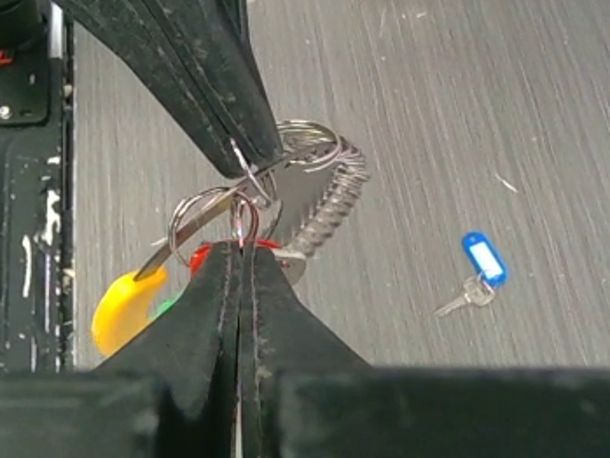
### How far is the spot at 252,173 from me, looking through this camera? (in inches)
approximately 6.1 in

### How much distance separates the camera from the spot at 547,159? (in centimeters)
approximately 63.1 cm

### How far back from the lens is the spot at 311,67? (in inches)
approximately 24.8 in

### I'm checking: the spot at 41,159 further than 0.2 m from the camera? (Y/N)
Y

